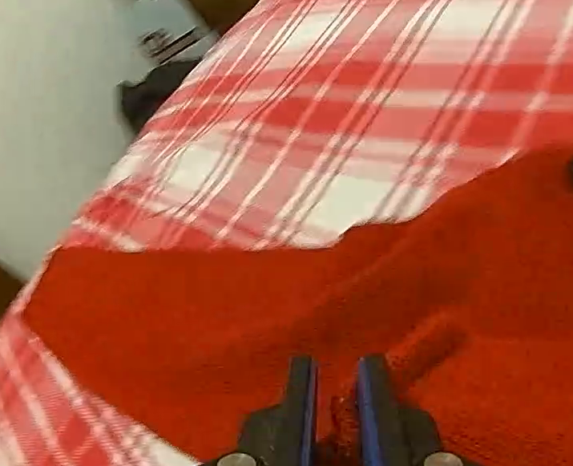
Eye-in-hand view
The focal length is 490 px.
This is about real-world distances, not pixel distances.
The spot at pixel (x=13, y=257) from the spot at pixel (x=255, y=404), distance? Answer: about 185.3 cm
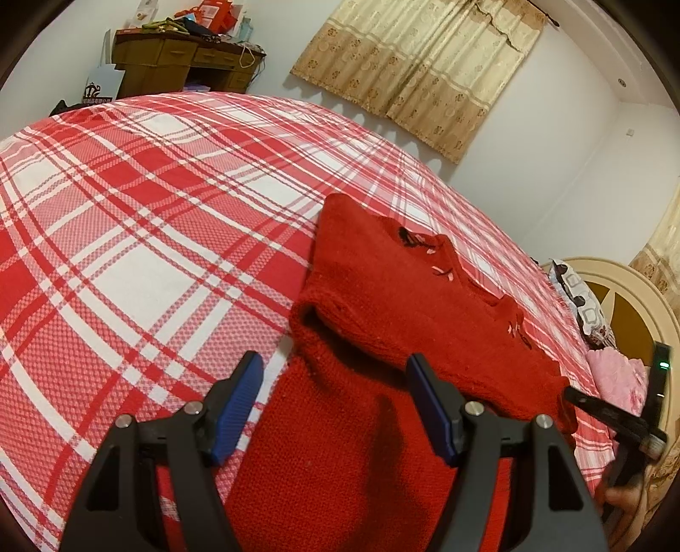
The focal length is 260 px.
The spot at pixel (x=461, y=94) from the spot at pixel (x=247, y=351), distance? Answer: about 211.9 cm
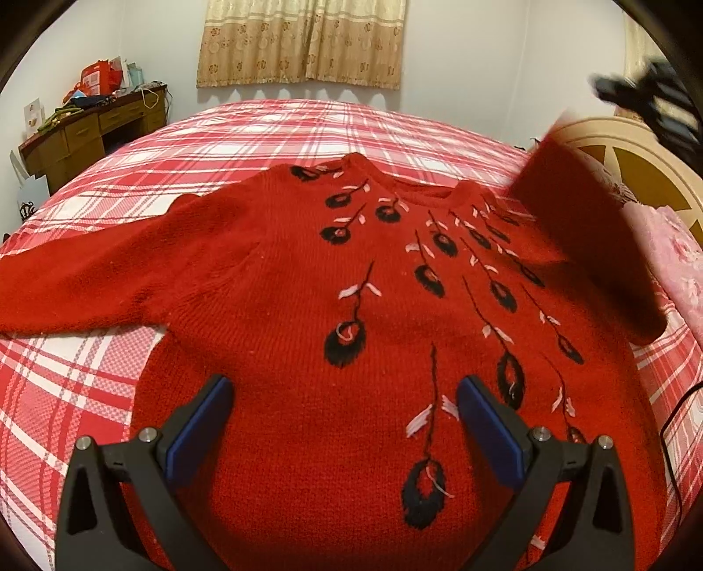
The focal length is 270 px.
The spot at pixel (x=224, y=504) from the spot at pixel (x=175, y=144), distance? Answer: about 49.7 cm
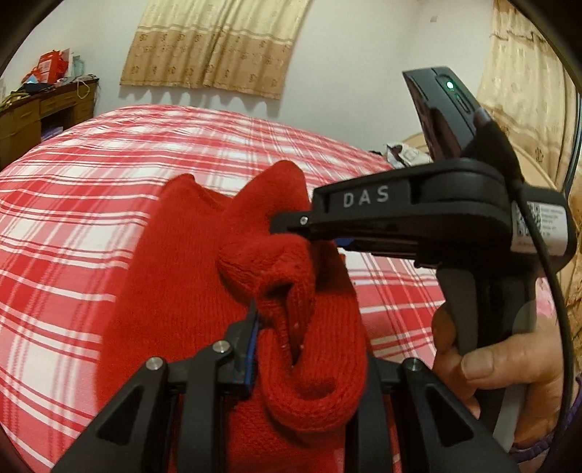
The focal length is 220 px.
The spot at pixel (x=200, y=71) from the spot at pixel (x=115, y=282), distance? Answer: about 190.6 cm
